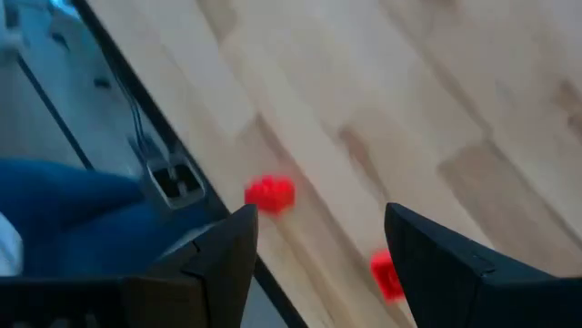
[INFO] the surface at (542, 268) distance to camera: 19.3 centimeters
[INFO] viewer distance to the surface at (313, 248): 26.3 centimeters
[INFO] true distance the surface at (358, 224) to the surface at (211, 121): 16.5 centimeters
